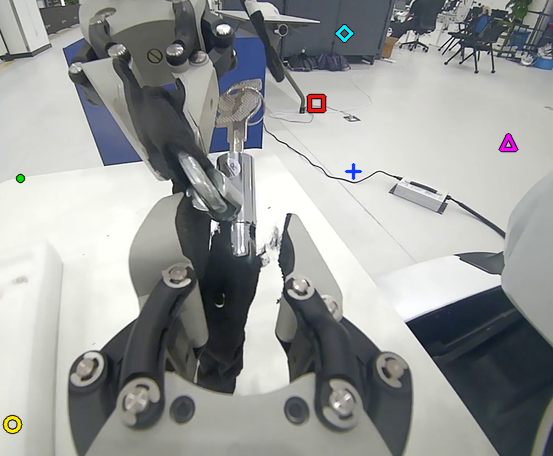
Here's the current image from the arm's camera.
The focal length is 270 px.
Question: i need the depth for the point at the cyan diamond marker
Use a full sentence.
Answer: The point at the cyan diamond marker has a depth from the camera of 3.94 meters.

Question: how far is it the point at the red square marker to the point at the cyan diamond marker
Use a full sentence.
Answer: The actual distance between the point at the red square marker and the point at the cyan diamond marker is close to 2.02 meters.

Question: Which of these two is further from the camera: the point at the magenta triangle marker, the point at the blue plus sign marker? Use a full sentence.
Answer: In terms of distance to the camera, between the point at the magenta triangle marker and the point at the blue plus sign marker the larger belongs to the point at the magenta triangle marker.

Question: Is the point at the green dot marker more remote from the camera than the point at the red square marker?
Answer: no

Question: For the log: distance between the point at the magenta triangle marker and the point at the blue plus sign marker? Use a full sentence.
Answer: The point at the blue plus sign marker lies at a distance from the point at the magenta triangle marker of about 1.66 meters.

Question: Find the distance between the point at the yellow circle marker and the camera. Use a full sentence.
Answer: In camera coordinates, the point at the yellow circle marker has a depth of 0.17 meters.

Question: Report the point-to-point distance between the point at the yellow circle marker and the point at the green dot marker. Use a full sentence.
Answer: The straight-line distance between the point at the yellow circle marker and the point at the green dot marker is 0.51 meters.

